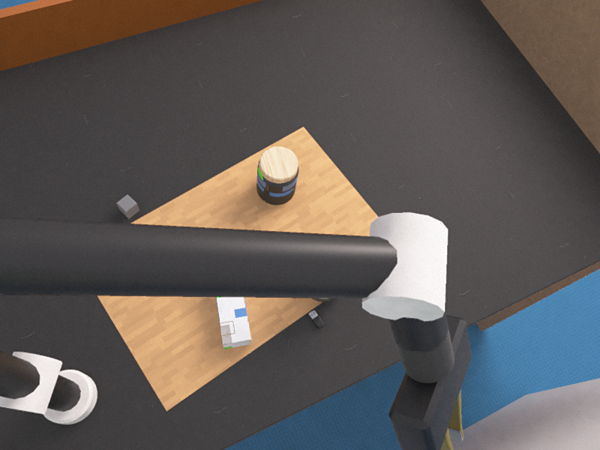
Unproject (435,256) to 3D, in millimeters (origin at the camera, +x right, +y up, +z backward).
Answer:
(95, -22, -365)

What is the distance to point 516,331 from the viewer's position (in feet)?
6.025

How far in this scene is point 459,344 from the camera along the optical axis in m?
0.467

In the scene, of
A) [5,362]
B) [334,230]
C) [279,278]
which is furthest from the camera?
[334,230]

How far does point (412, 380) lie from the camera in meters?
0.446

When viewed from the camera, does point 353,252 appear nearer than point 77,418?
Yes

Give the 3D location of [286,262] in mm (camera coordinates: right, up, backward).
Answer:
(-9, -24, -333)

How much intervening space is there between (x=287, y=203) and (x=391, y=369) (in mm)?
978

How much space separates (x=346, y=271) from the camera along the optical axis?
0.347 m

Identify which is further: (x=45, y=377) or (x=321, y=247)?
(x=45, y=377)

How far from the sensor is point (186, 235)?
321 millimetres

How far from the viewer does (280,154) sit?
0.909 metres

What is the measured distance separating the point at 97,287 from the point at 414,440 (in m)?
0.289

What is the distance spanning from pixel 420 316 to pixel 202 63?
87.2cm

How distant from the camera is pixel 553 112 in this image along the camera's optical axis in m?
1.135

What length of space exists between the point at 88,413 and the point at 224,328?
0.237m

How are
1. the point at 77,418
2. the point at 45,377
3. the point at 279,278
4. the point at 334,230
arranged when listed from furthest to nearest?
the point at 334,230, the point at 77,418, the point at 45,377, the point at 279,278

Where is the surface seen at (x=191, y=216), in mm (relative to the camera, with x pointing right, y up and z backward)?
(-197, 16, -951)

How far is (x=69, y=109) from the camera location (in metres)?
1.017

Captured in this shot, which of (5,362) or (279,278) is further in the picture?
(5,362)

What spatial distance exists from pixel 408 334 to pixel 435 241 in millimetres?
80

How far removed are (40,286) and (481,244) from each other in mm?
847

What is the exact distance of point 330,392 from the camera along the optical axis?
2.787 feet
